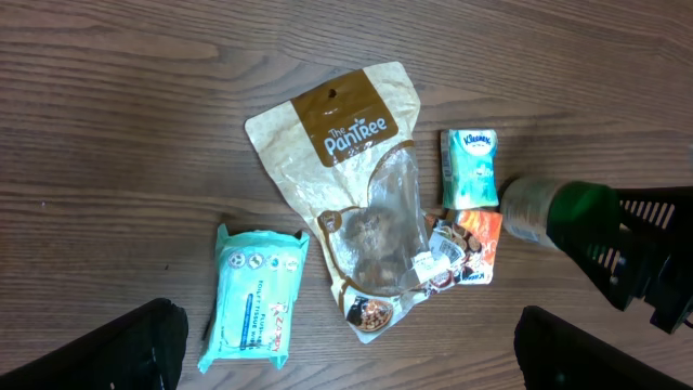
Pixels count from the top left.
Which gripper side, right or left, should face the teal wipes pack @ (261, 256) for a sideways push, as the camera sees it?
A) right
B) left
B

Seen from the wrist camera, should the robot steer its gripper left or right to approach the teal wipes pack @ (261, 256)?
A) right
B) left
B

